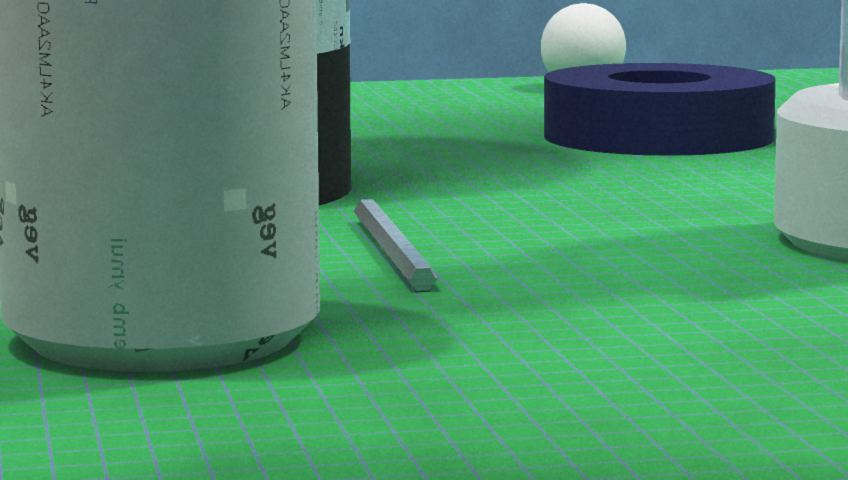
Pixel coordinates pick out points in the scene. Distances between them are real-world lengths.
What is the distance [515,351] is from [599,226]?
0.426 feet

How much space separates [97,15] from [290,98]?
4.1 cm

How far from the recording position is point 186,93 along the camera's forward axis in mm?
416

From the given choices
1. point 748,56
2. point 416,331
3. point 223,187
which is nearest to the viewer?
point 223,187

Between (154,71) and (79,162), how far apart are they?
22mm

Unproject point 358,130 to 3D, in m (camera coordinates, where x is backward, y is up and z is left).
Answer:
(-0.729, 0.035, 0.021)

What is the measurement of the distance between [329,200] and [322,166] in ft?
0.033

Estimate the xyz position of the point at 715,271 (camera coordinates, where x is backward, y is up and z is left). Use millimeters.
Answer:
(-518, -7, -66)

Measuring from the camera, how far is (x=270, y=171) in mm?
428

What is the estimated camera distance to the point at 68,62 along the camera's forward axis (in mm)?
416

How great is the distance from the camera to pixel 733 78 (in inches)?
27.72

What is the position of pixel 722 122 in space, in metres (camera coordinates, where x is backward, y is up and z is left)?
(-0.679, 0.035, -0.089)

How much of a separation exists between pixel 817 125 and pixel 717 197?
0.284 feet

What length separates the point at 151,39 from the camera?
0.413 metres

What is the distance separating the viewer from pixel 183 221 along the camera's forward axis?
1.379ft

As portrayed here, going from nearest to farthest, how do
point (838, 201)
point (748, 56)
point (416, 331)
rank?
1. point (416, 331)
2. point (838, 201)
3. point (748, 56)

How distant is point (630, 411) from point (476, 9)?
79.1cm

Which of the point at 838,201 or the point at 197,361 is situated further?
the point at 838,201

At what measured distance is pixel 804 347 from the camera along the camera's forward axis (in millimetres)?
448

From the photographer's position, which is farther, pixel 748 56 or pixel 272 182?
pixel 748 56

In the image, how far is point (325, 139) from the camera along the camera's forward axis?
23.58 inches

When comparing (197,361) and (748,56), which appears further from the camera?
(748,56)

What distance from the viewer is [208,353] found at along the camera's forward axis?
0.429m
